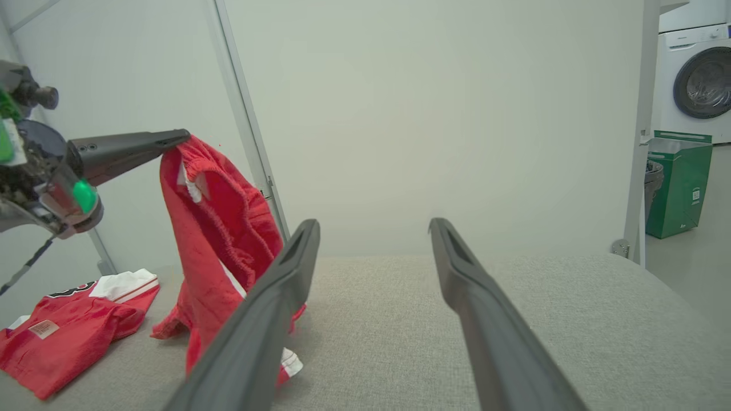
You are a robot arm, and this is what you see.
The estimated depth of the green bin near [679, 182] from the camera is 46 inches.
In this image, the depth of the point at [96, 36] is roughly 32 inches.
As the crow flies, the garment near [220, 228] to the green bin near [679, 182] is 69 inches.
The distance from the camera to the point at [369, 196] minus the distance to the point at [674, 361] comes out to 21 inches.
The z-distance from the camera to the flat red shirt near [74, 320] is 16 inches.
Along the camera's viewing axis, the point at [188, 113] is 33 inches out.
